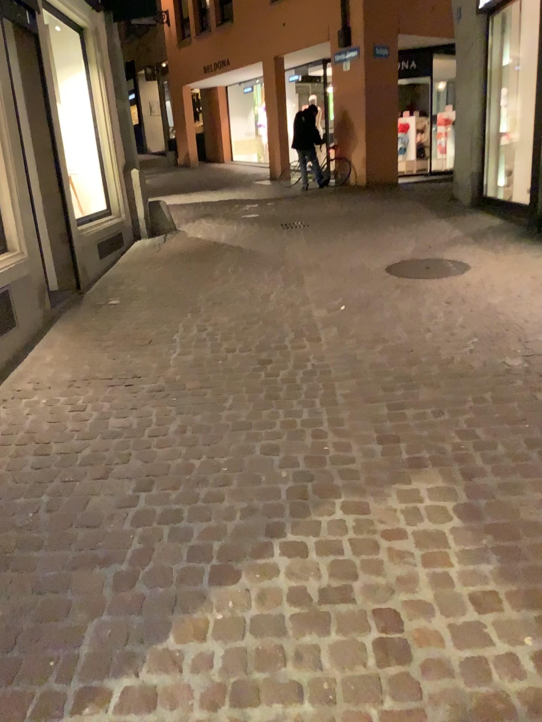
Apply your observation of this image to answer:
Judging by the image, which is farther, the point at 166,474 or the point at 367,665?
the point at 166,474

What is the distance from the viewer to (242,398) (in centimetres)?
315

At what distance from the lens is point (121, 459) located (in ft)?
8.63

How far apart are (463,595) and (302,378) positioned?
5.59 ft

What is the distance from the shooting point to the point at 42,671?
5.31 feet

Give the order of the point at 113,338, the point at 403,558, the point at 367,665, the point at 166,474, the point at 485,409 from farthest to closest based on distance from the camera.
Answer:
the point at 113,338, the point at 485,409, the point at 166,474, the point at 403,558, the point at 367,665

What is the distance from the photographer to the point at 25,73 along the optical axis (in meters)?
4.32

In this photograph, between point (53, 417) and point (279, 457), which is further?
point (53, 417)

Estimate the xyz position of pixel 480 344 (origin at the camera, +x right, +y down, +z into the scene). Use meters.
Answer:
(1.25, -0.05, 3.57)

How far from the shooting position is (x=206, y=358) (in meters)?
3.69

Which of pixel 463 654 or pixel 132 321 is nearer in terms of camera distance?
pixel 463 654

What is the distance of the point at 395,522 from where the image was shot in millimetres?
2125

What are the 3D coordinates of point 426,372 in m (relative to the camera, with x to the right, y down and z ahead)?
(0.85, 0.10, 3.27)

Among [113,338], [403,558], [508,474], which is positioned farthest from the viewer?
[113,338]

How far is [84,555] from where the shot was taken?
6.74ft

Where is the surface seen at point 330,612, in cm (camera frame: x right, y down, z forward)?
(18, 76, 176)

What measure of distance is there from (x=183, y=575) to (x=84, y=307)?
336 cm

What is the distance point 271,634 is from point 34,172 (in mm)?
3907

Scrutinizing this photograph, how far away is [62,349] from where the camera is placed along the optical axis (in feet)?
13.0

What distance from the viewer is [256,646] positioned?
1663 millimetres

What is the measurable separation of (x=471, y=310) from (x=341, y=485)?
226 centimetres

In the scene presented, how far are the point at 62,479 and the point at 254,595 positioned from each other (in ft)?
3.53

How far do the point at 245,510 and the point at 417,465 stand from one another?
0.73 metres
